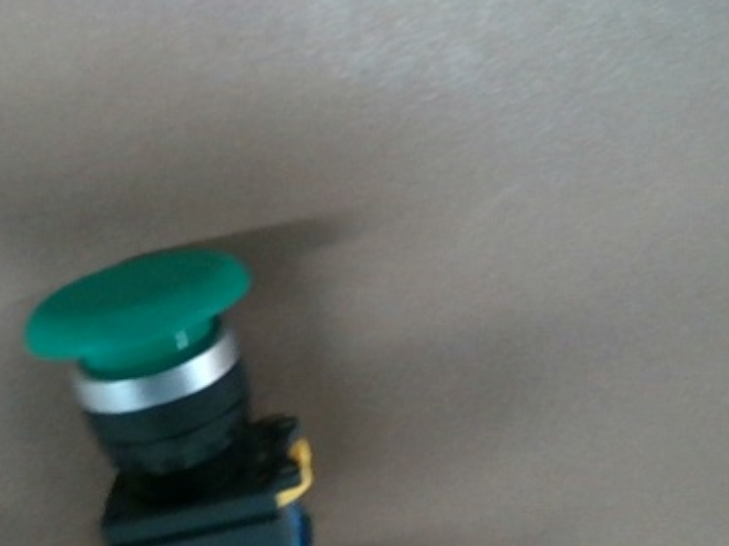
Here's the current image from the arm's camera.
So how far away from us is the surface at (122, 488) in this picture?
About 140mm

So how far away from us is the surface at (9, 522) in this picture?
About 157mm

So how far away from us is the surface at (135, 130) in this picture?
About 143mm

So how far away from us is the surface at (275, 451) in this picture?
About 143mm

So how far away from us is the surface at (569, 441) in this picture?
About 164mm

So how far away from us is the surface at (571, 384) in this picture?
About 161mm

